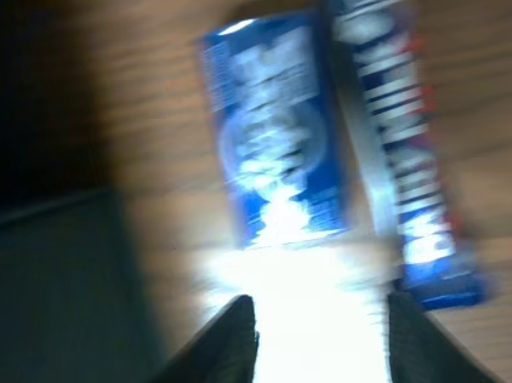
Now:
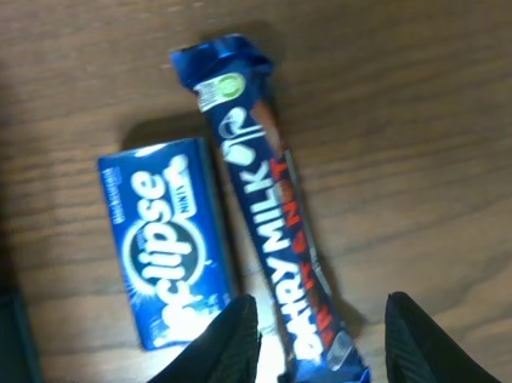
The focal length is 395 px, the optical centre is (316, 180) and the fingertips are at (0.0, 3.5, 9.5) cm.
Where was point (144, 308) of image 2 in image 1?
[242, 205]
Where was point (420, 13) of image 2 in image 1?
out of view
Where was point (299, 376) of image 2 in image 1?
[408, 283]
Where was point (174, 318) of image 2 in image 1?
[273, 215]
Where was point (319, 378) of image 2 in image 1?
[432, 286]
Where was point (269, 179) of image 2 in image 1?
[406, 54]
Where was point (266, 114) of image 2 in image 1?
out of view
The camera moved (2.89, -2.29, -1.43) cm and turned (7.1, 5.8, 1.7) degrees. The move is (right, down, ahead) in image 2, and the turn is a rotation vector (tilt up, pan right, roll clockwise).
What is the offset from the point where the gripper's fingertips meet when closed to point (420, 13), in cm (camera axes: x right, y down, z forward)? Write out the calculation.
Match in image 1: out of view, so can't triangulate
Estimated depth ≈ 16.7 cm
Right of the camera = (x − centre x) × depth / focal length = (420 − 316) × 16.7 / 395 = 4.4 cm
Down from the camera = (y − centre y) × depth / focal length = (13 − 180) × 16.7 / 395 = -7.1 cm
From the fingertips = (right, down, depth) − fingertips = (4.4, -7.1, 16.7) − (0.0, 3.5, 9.5) = (4.4, -10.6, 7.2) cm
Would closing now pinch that exact spot? no
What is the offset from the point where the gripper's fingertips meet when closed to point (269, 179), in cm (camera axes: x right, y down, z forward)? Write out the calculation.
Match in image 1: (406, 54)
Lens distortion: small
With the camera's turn undone = (406, 54) rotated by (-7.1, -5.8, -1.7) degrees = (360, 106)
Shift in x = 360 − 269 = 91 px
Pixels from centre = 360 − 316 = 44 px
Depth = (focal length × move right − pixels from centre × move ahead) / shift = (395 × 2.89 − 44 × (-1.43)) / 91 = (1141.55 − (-62.92)) / 91 = 1204.47 / 91 = 13.2 cm
Right of the camera = (x − centre x) × depth / focal length = (269 − 316) × 13.2 / 395 = -1.6 cm
Down from the camera = (y − centre y) × depth / focal length = (179 − 180) × 13.2 / 395 = 0.0 cm
From the fingertips = (right, down, depth) − fingertips = (-1.6, 0.0, 13.2) − (0.0, 3.5, 9.5) = (-1.6, -3.5, 3.7) cm
Would closing now pinch that exact spot? no
